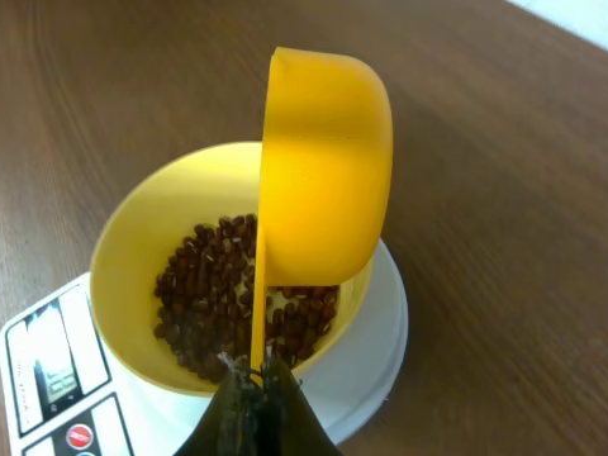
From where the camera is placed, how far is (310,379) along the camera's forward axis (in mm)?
183

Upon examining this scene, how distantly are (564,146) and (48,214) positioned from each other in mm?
378

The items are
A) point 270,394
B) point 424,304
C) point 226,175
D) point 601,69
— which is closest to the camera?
point 270,394

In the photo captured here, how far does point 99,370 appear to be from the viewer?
0.209 meters

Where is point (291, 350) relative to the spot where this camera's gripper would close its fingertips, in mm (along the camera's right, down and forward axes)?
(4, 20, 89)

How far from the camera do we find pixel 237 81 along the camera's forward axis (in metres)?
0.369

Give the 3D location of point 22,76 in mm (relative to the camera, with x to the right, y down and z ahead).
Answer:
(-301, -162, 410)

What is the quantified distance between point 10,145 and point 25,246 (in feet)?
0.418

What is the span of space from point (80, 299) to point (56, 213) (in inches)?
4.11

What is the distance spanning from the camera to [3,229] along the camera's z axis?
29.5 cm

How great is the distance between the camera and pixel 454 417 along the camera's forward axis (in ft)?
0.682

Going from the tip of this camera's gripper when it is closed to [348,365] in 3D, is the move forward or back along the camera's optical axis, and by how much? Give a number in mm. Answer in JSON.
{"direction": "forward", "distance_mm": 91}

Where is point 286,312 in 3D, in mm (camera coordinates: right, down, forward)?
(-8, 40, 196)

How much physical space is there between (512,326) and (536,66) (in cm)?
22.8

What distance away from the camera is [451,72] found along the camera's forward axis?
350mm

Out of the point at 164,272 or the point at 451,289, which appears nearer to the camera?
the point at 164,272

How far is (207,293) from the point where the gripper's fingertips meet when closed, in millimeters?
111

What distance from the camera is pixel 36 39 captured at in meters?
0.449

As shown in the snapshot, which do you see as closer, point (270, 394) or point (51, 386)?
point (270, 394)

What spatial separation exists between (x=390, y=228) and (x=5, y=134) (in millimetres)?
357

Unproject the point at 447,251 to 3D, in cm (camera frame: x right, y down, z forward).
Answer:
(8.7, 1.4, 25.9)

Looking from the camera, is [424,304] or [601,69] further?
[601,69]

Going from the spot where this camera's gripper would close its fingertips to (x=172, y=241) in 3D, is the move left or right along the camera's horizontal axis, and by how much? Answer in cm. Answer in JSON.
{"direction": "left", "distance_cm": 6.0}

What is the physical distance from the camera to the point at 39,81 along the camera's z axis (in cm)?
40.1

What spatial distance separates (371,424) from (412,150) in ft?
0.619

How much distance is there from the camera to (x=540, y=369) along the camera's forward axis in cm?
21.9

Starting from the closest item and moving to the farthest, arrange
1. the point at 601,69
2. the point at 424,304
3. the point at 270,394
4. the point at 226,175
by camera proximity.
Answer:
the point at 270,394 → the point at 226,175 → the point at 424,304 → the point at 601,69
